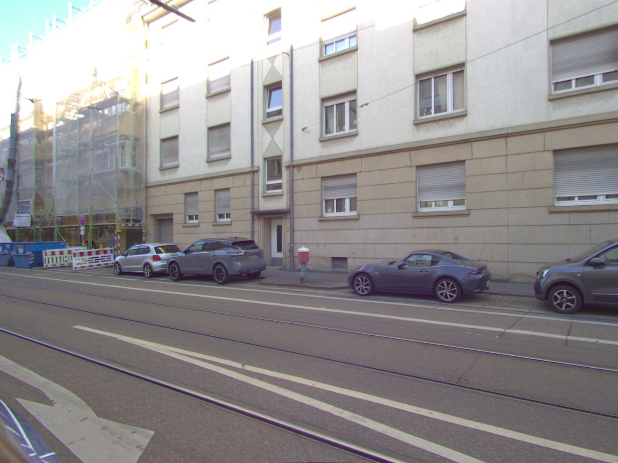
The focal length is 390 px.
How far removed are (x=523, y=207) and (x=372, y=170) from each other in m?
5.34

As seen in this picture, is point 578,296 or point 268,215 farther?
point 268,215

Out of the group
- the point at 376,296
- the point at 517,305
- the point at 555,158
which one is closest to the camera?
the point at 517,305

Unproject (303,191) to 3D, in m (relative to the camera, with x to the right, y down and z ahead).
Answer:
(-0.21, -1.66, 16.51)

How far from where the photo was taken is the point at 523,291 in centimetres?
1044

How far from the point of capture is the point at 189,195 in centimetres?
2131

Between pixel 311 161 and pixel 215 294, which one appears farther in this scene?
pixel 311 161

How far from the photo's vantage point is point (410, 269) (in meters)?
9.79

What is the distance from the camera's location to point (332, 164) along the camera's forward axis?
15.7 m

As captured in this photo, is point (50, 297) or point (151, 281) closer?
point (50, 297)

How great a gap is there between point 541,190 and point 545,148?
121cm

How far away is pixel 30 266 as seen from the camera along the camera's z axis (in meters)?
23.3

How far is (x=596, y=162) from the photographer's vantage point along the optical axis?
10598 mm

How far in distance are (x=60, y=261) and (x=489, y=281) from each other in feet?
76.3

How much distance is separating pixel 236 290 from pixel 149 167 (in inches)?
564

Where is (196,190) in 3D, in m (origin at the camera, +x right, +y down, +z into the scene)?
(-5.93, -2.13, 20.66)

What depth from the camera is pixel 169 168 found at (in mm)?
21975

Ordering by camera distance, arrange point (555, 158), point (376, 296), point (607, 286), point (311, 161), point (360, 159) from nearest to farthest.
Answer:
point (607, 286)
point (376, 296)
point (555, 158)
point (360, 159)
point (311, 161)

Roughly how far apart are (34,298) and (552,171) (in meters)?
15.0

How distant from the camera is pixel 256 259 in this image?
47.0 ft

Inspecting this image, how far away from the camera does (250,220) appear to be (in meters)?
18.4

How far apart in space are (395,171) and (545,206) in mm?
4941

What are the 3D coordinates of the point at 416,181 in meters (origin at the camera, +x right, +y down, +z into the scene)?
(3.87, -1.74, 13.66)
